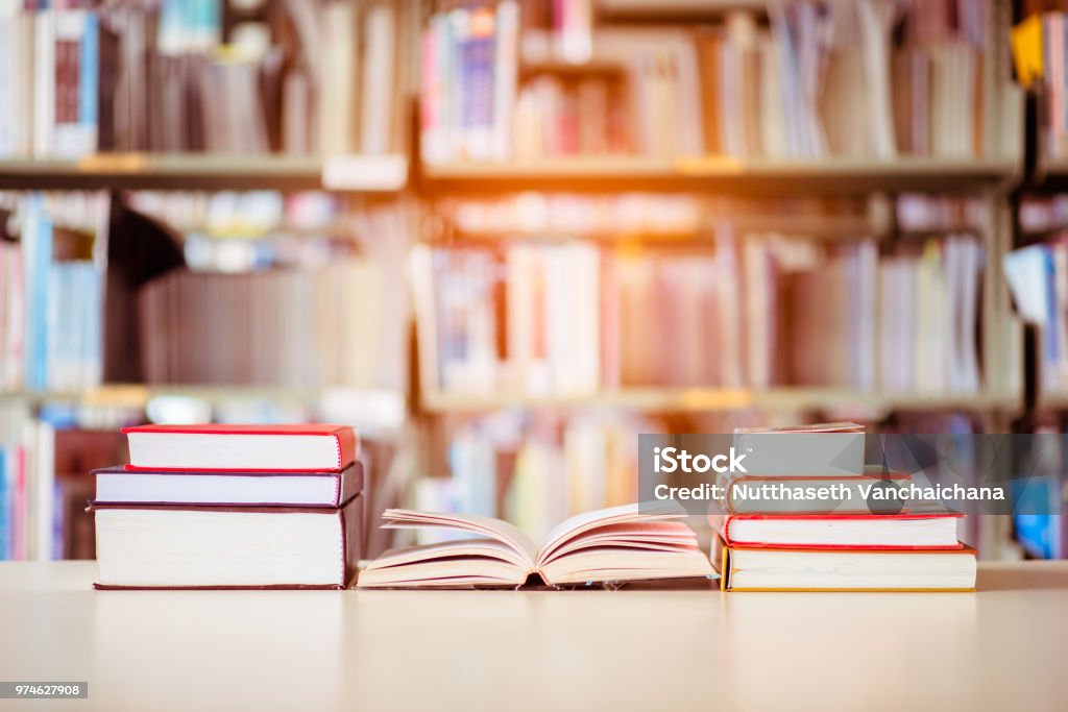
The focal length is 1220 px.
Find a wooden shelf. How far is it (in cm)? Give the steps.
Position in the image: (730, 400)
Edges: (423, 400), (1017, 400)
Apparent size = 1017 - 423 = 594 px
Physical size: about 87.7 cm
Distance from the camera = focal length * physical size / apparent size = 1220 * 87.7 / 594 = 180.1 cm
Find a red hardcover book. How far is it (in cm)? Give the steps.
Position in the image: (842, 532)
Edges: (722, 530), (954, 532)
Apparent size = sqrt((954 - 722)^2 + (532 - 530)^2) = 232 px
Physical size: about 19.3 cm
Distance from the camera = focal length * physical size / apparent size = 1220 * 19.3 / 232 = 101.5 cm
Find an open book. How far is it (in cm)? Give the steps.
Position in the image: (552, 562)
Edges: (360, 574), (697, 545)
Apparent size = sqrt((697 - 360)^2 + (574 - 545)^2) = 338 px
Physical size: about 28.8 cm
Distance from the camera = focal length * physical size / apparent size = 1220 * 28.8 / 338 = 104.0 cm
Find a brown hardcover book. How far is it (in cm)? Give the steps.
Position in the image: (226, 545)
Edges: (96, 547), (359, 543)
Apparent size = sqrt((359 - 96)^2 + (547 - 543)^2) = 263 px
Physical size: about 22.2 cm
Distance from the camera = focal length * physical size / apparent size = 1220 * 22.2 / 263 = 103.0 cm
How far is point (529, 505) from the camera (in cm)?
183.8
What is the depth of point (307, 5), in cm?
189.7
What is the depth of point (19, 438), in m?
1.872
